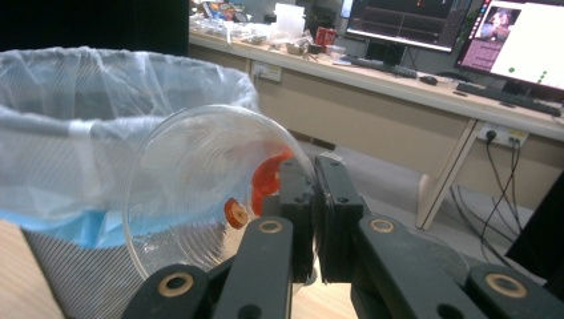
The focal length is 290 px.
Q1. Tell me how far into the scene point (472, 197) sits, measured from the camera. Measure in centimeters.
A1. 201.8 centimeters.

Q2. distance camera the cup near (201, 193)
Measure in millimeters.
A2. 163 millimeters.

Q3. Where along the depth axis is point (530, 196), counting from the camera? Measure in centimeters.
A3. 134.2 centimeters.

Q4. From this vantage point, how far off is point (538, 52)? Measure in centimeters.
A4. 140.8 centimeters.

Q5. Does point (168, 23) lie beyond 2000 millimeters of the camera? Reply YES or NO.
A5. NO.

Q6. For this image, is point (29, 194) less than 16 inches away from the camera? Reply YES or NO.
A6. YES.

